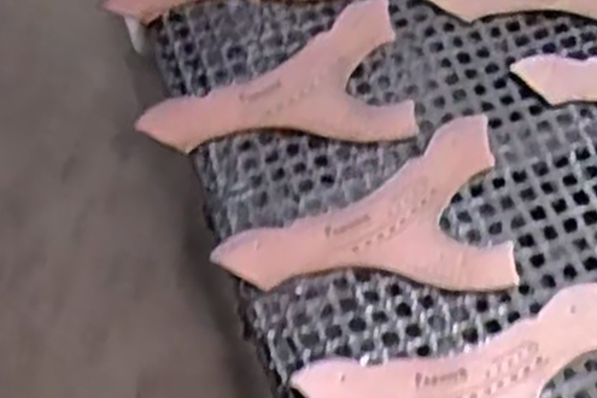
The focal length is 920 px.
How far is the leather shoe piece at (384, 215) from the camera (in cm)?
66.5
